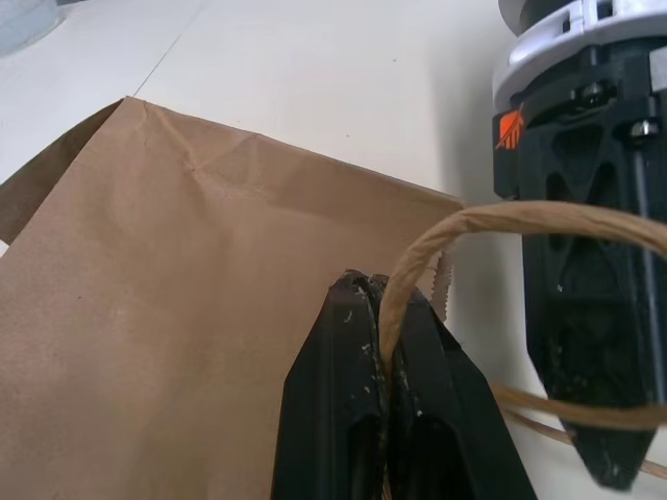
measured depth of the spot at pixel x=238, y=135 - 13.6 cm
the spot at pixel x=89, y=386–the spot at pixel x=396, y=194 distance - 9.6 cm
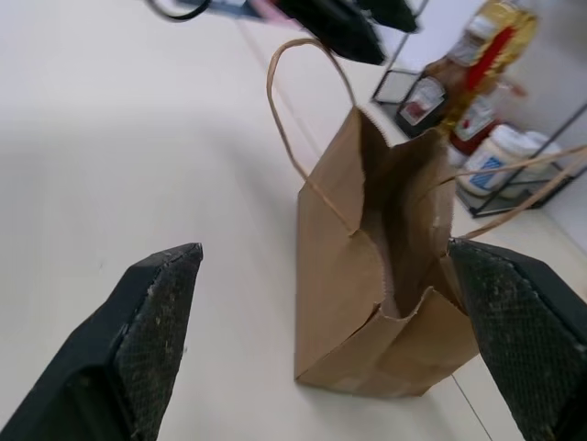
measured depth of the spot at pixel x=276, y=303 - 31.1 cm
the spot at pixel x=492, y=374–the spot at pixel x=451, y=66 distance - 59.0 cm
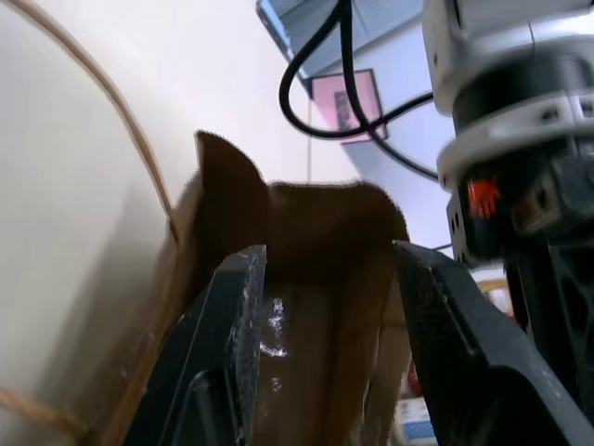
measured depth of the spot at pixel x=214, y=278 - 7.5 cm
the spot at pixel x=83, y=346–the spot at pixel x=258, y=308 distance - 14.2 cm
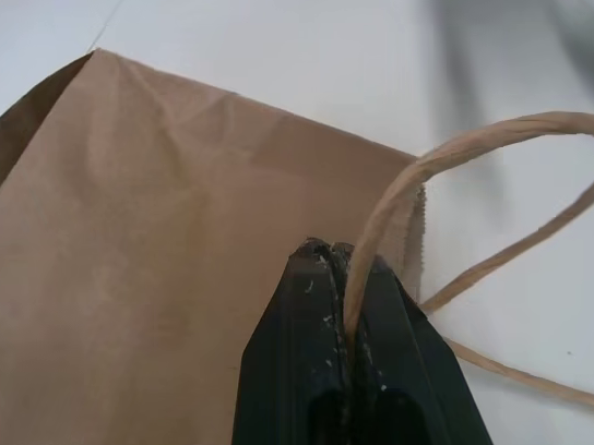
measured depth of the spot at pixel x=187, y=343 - 10.7 cm
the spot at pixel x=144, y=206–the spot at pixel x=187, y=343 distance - 4.3 cm
